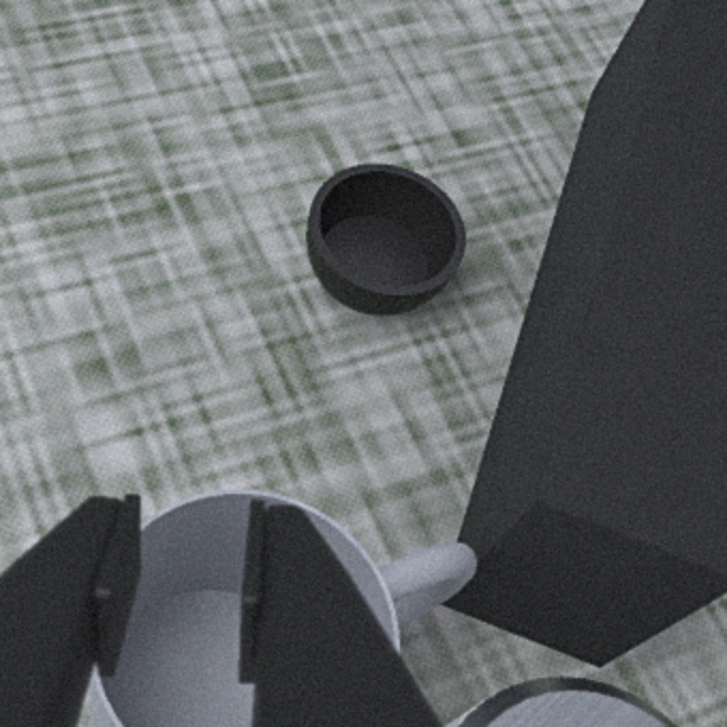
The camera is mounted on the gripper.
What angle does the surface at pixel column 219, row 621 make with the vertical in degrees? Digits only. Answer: 90
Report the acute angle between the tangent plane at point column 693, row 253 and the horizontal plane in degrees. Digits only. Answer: 0
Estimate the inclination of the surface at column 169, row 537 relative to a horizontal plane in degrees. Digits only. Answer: 90
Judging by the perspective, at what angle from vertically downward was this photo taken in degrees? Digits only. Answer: 33
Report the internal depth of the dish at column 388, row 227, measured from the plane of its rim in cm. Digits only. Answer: 2
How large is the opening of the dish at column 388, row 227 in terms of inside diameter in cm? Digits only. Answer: 5
